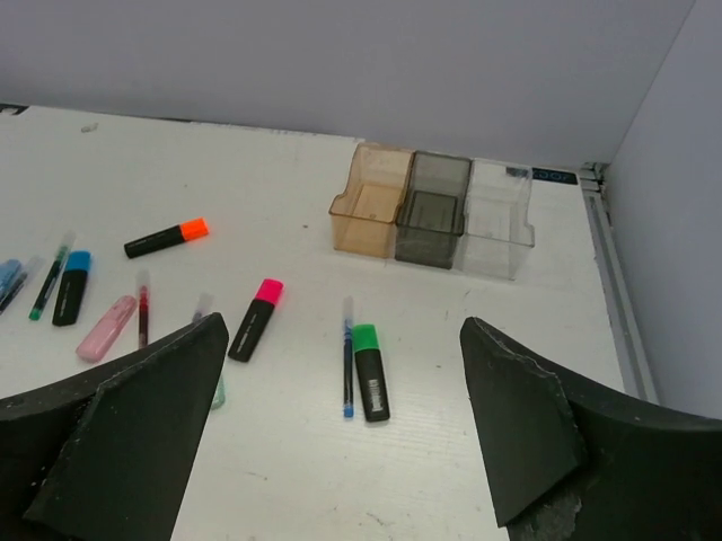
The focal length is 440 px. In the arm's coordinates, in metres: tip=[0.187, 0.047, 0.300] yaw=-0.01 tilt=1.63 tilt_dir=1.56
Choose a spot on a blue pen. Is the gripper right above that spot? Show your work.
Blue pen: pixel (346, 301)
Spot straight below the gripper: (354, 532)
Error right in the picture ≈ -0.012 m
Error up in the picture ≈ 0.243 m
Picture right, in the arm's axes = (cos(yaw), sin(yaw)) = (cos(-0.01), sin(-0.01)) = (1.000, -0.010)
Picture up, in the arm's axes = (-sin(yaw), cos(yaw)) = (0.010, 1.000)
Move = error right · picture right + error up · picture up = -0.012 · (1.000, -0.010) + 0.243 · (0.010, 1.000) = (-0.010, 0.243) m
Goal = tip + move = (0.187, 0.047) + (-0.010, 0.243) = (0.177, 0.290) m
Length of the move = √((-0.010)² + 0.243²) = 0.243 m
Lined up (within 0.02 m)? 0.243 ≥ 0.02, so no
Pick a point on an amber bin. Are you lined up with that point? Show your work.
Amber bin: pixel (352, 222)
Spot straight below the gripper: (354, 532)
Error right in the picture ≈ -0.006 m
Error up in the picture ≈ 0.316 m
Picture right, in the arm's axes = (cos(yaw), sin(yaw)) = (cos(-0.01), sin(-0.01)) = (1.000, -0.010)
Picture up, in the arm's axes = (-sin(yaw), cos(yaw)) = (0.010, 1.000)
Move = error right · picture right + error up · picture up = -0.006 · (1.000, -0.010) + 0.316 · (0.010, 1.000) = (-0.003, 0.316) m
Goal = tip + move = (0.187, 0.047) + (-0.003, 0.316) = (0.184, 0.363) m
Length of the move = √((-0.003)² + 0.316²) = 0.316 m
Lined up (within 0.02 m)? 0.316 ≥ 0.02, so no
